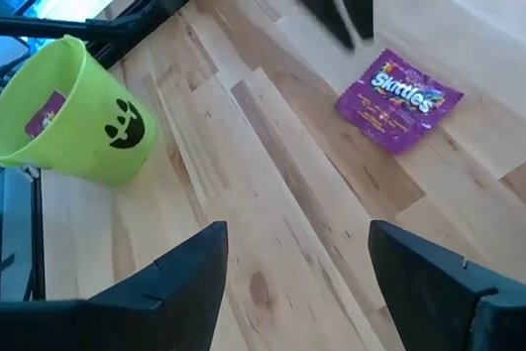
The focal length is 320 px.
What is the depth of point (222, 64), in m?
0.401
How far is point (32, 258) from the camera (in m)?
0.413
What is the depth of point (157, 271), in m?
0.070
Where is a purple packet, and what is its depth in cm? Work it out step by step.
Location: (394, 103)
Endpoints: (365, 134), (422, 74)
Size in the image = sqrt((422 - 365)^2 + (134 - 74)^2) = 83 px
Actual size: about 7.2 cm
Distance from the camera = focal length * actual size / size in the image = 320 * 7.2 / 83 = 27.8 cm
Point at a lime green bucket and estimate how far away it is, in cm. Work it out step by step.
Location: (93, 145)
Endpoints: (14, 75), (116, 184)
Size in the image = sqrt((116 - 14)^2 + (184 - 75)^2) = 149 px
Actual size: about 16.5 cm
Distance from the camera = focal length * actual size / size in the image = 320 * 16.5 / 149 = 35.4 cm
